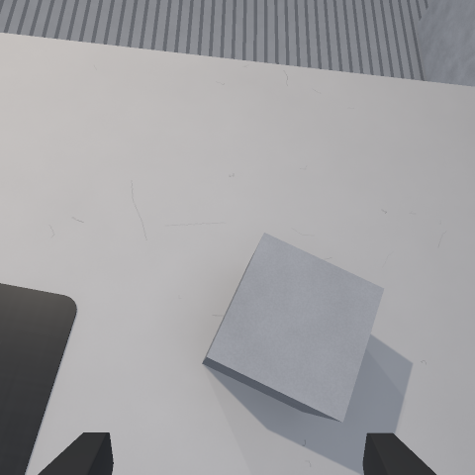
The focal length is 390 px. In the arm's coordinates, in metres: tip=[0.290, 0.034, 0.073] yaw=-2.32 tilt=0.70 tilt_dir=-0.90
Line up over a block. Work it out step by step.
Block: pixel (296, 330)
Where the gripper would land if it went straight down: (214, 415)
Offset right in the picture ≈ 0.029 m
Offset up in the picture ≈ 0.036 m
Picture right, in the arm's axes = (cos(yaw), sin(yaw)) = (cos(-2.32), sin(-2.32)) = (-0.681, -0.732)
Picture up, in the arm's axes = (-sin(yaw), cos(yaw)) = (0.732, -0.681)
Move = offset right * picture right + offset up * picture up = 0.029 * (-0.681, -0.732) + 0.036 * (0.732, -0.681) = (0.007, -0.046) m
Target = tip + move = (0.290, 0.034) + (0.007, -0.046) = (0.297, -0.012) m
Distance to move = sqrt(0.007^2 + (-0.046)^2) = 0.047 m
Already lined up (within 0.02 m)? 0.047 >= 0.02, so no
